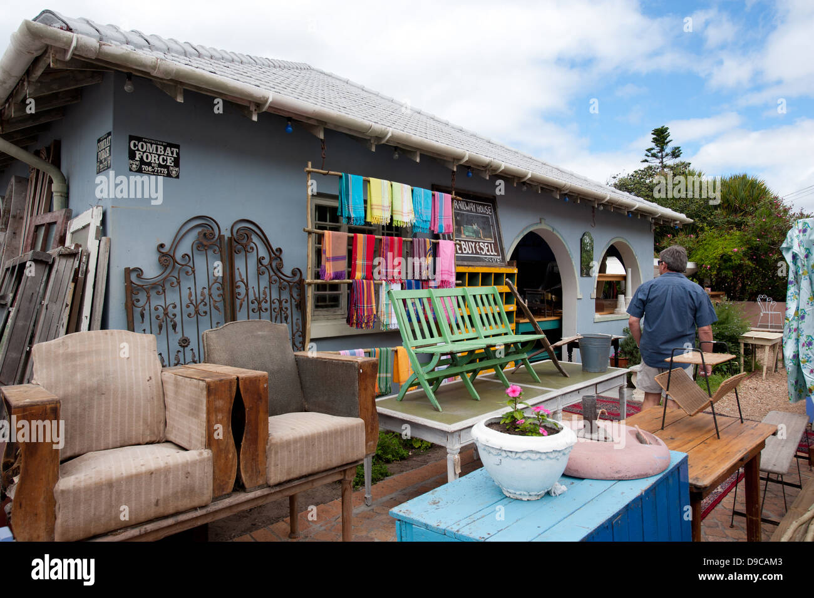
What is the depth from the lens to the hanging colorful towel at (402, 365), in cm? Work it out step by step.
Edges: (402, 346), (402, 384)
Actual size across the view ≈ 40.7 cm
Size in pixels = 384 - 346 = 38 px
Focal length ≈ 470 px
Distance from the camera = focal length × actual size / size in pixels = 470 × 40.7 / 38 = 503.4 cm
